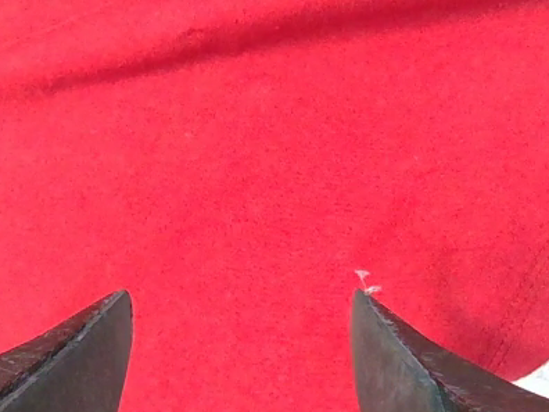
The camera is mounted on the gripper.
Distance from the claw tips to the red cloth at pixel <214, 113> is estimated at 5 inches.
